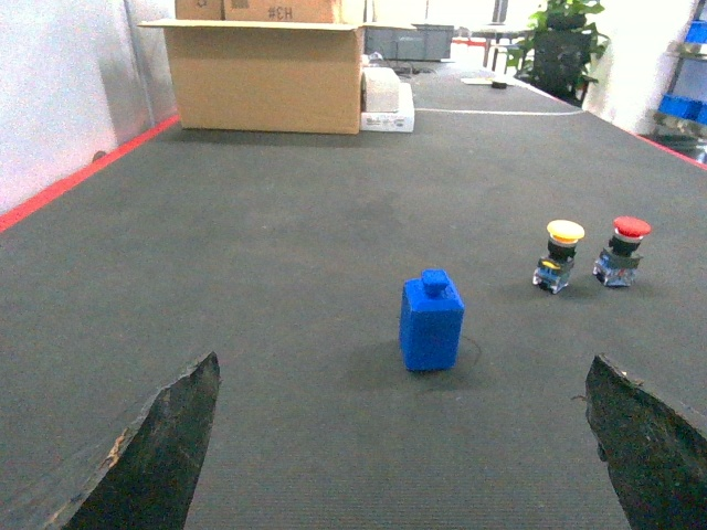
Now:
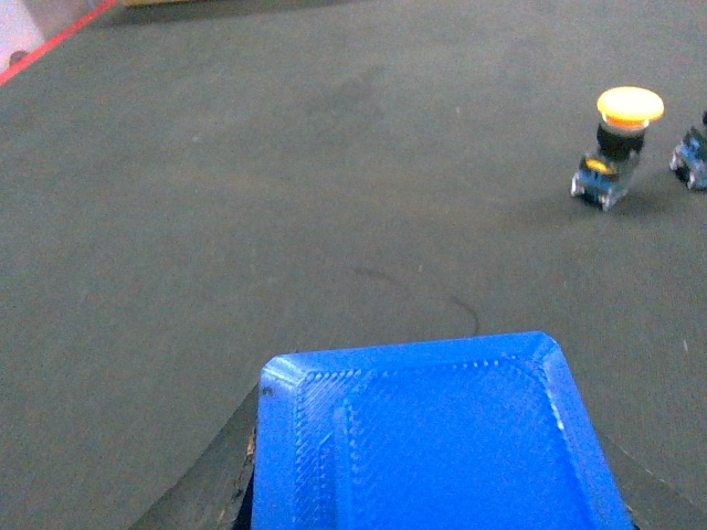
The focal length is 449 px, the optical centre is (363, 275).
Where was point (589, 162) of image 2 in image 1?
[543, 262]
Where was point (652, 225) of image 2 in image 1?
[583, 304]
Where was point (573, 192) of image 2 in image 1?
[534, 281]
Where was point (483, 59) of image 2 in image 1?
[467, 196]
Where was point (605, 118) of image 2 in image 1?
[552, 236]
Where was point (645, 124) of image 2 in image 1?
[576, 241]
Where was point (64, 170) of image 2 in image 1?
[164, 239]
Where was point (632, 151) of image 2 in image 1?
[569, 257]
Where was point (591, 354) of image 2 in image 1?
[550, 369]
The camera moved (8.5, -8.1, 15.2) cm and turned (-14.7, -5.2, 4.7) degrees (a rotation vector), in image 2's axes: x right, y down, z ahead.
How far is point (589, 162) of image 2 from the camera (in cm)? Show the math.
Same point in image 1: (543, 262)
Lens distortion: small
Without the rotation = (543, 262) rotated by (14.7, 5.2, -4.7) degrees = (596, 122)
Parallax in y = 122 - 162 = -40 px
Pixels from centre = 122 - 275 = -153 px
Depth = (focal length · move down - pixels from centre · move ahead) / parallax = (449 · (-8.1) - (-153) · 15.2) / (-40) = (-3636.9 - (-2325.6)) / (-40) = -1311.3 / (-40) = 32.8 cm
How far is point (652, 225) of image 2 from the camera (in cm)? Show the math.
Same point in image 1: (583, 304)
Lens distortion: small
Without the rotation = (583, 304) rotated by (14.7, 5.2, -4.7) degrees = (639, 165)
Parallax in y = 165 - 225 = -60 px
Pixels from centre = 165 - 275 = -110 px
Depth = (focal length · move down - pixels from centre · move ahead) / parallax = (449 · (-8.1) - (-110) · 15.2) / (-60) = (-3636.9 - (-1672)) / (-60) = -1964.9 / (-60) = 32.7 cm
